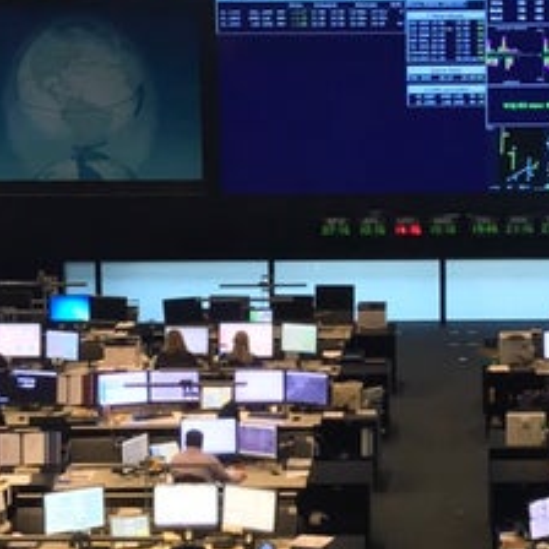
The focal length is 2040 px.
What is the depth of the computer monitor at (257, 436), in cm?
1303.9
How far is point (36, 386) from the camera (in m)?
15.41
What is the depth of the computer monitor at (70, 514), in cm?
1096.9
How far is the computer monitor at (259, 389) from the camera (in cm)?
1488.3
